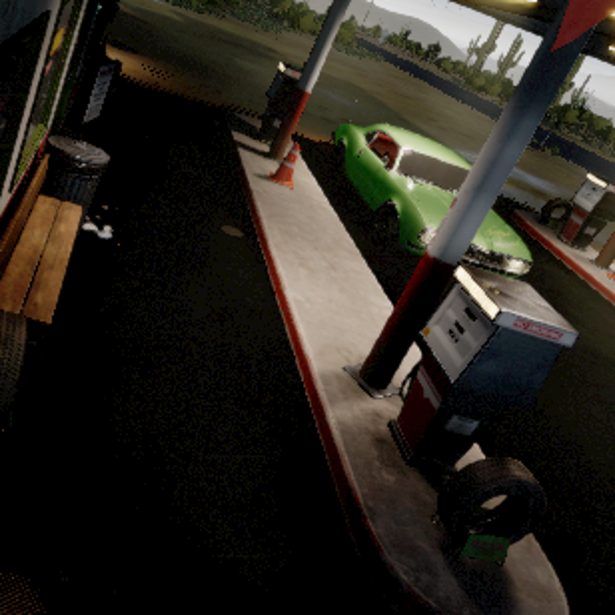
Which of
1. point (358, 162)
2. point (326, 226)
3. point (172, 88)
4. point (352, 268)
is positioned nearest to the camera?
point (352, 268)

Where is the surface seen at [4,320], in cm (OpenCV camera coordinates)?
(-191, 9, 386)

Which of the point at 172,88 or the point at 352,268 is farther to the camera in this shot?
the point at 172,88

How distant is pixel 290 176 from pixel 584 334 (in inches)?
197

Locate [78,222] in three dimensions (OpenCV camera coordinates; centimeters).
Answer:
(-238, -88, 634)

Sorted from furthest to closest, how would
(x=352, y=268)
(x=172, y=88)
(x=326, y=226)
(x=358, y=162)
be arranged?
(x=172, y=88), (x=358, y=162), (x=326, y=226), (x=352, y=268)

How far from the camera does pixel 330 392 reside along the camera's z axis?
19.4 ft

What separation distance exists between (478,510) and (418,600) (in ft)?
3.04

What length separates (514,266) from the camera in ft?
33.1

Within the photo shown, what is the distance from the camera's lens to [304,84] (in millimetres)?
10782

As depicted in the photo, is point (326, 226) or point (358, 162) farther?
point (358, 162)

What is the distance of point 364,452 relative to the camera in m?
5.42

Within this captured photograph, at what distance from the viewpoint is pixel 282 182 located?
10.4 meters

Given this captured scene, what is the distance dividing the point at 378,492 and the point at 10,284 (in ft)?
10.1

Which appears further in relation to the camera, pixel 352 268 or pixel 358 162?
pixel 358 162

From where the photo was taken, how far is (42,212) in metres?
5.65

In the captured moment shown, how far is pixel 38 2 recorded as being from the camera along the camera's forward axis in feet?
10.2

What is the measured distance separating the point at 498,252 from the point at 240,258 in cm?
393

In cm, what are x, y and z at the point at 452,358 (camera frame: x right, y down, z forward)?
(102, 32, 518)

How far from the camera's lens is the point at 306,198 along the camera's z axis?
10305 mm

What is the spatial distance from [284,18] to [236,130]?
44.5 meters

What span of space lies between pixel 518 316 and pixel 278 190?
5.88 metres

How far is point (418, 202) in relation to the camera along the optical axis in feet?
32.2
